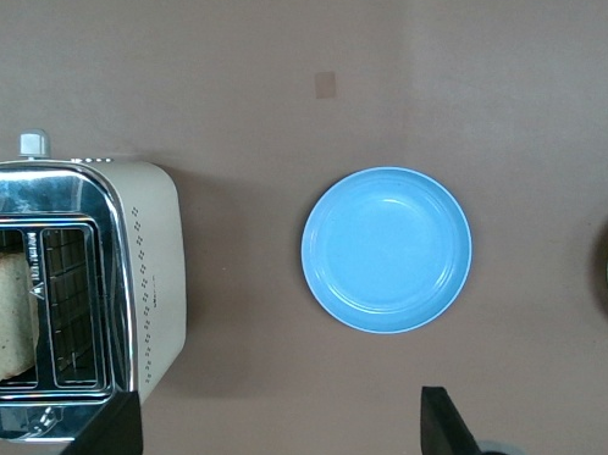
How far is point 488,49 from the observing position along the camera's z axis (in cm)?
53.4

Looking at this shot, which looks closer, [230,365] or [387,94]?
[387,94]

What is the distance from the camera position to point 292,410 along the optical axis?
0.606 metres

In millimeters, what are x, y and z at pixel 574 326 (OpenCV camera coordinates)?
(337, 123, 579)

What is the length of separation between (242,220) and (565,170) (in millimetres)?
390

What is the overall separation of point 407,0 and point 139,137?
347mm

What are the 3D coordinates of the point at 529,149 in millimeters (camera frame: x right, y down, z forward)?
(266, -92, 550)

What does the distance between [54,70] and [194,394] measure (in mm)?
428

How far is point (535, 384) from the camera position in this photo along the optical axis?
592 millimetres

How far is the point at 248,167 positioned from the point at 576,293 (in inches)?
16.93

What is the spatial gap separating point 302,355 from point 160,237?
237mm

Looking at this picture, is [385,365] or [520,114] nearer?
[520,114]

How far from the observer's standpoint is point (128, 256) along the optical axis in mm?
406

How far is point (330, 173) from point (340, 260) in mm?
104

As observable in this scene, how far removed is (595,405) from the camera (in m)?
0.594

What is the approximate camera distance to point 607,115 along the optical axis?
54.1 cm

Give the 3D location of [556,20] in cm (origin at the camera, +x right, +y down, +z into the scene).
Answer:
(28.8, -23.8, 52.8)

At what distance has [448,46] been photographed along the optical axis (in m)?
0.535

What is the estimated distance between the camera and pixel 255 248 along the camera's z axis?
0.576 m

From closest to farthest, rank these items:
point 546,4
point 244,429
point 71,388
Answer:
point 71,388
point 546,4
point 244,429

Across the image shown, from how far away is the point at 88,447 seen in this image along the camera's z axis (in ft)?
0.388

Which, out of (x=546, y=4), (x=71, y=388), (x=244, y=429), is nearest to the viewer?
(x=71, y=388)
